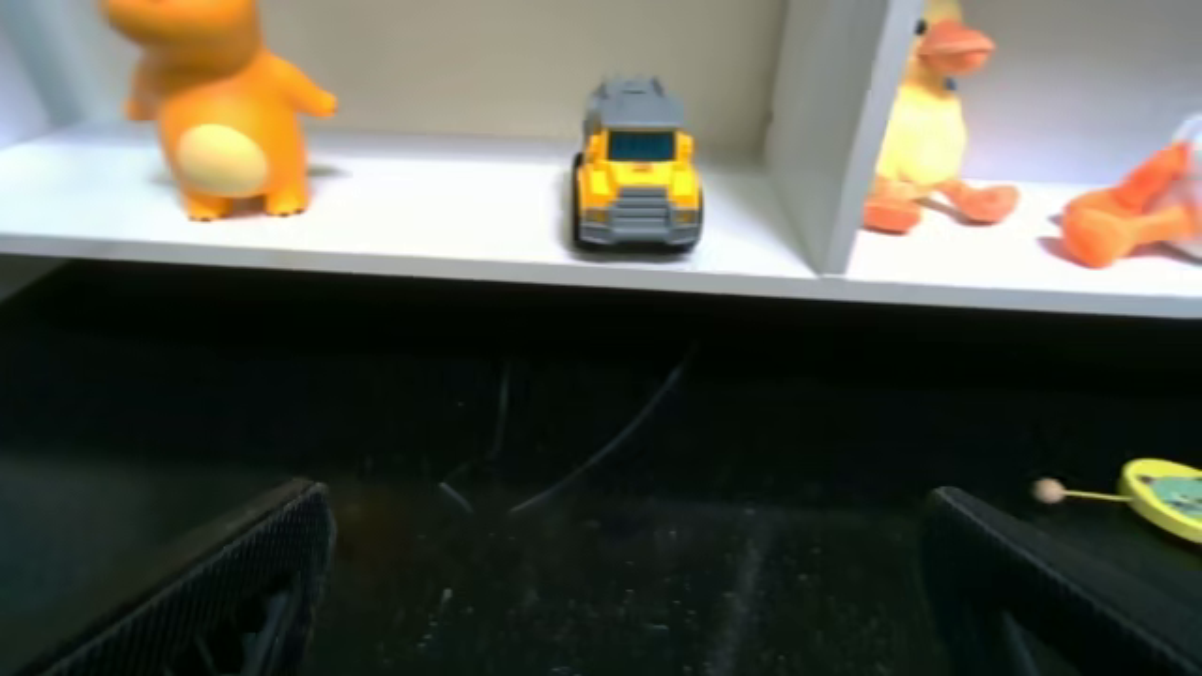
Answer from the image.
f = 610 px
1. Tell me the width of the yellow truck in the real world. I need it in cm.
5.5 centimetres
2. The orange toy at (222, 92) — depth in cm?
29.0 centimetres
